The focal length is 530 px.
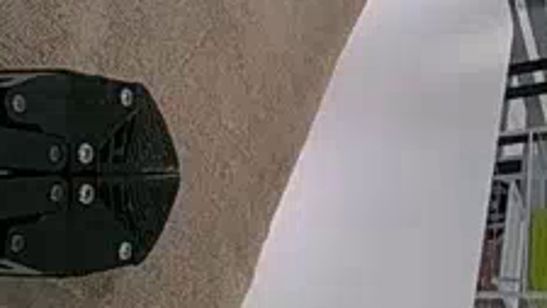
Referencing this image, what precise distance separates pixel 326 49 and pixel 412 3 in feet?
0.83

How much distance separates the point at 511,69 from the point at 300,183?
2.08 meters

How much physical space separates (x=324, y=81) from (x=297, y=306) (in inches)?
5.95

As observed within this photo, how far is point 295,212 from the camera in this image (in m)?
0.35

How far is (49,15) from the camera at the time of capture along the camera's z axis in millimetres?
215

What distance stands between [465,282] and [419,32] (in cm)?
28.8

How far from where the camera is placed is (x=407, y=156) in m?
0.50

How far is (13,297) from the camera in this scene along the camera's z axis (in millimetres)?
186

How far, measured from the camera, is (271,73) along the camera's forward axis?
1.029 feet

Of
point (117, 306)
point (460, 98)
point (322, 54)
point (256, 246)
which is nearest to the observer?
point (117, 306)

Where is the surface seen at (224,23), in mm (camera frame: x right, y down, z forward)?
(-24, -69, 289)

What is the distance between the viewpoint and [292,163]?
1.050ft

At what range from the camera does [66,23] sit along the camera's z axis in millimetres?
220

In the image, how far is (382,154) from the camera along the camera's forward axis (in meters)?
0.46

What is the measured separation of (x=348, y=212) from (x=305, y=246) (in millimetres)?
64

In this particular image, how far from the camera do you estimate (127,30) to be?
24.1 cm

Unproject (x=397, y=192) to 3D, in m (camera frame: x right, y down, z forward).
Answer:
(0.114, 0.036, 0.474)

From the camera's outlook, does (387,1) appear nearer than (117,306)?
No

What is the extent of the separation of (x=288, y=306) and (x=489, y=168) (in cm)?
48.8

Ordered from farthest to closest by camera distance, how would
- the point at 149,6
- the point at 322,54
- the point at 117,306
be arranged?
1. the point at 322,54
2. the point at 149,6
3. the point at 117,306

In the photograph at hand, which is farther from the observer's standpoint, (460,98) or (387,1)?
(460,98)

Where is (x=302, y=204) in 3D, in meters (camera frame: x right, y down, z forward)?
(0.021, 0.035, 0.359)

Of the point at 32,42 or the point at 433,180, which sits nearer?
the point at 32,42
